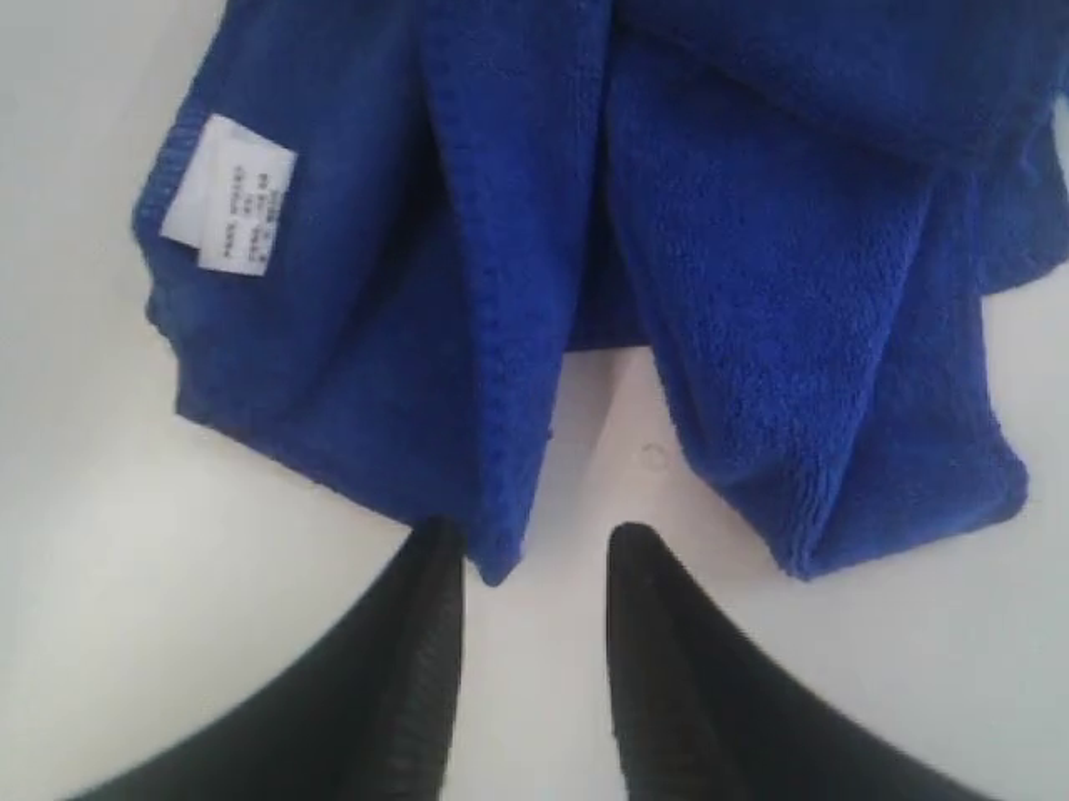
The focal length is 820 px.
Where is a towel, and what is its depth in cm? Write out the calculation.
Pixel: (667, 249)
Edges: (151, 292), (1001, 292)
Apparent size = 1001 - 151 = 850 px
Physical size: about 17.0 cm
Depth = focal length * physical size / apparent size = 820 * 17.0 / 850 = 16.4 cm
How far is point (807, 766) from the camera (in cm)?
6.3
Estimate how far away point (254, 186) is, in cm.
16.0
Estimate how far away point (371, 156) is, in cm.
16.3
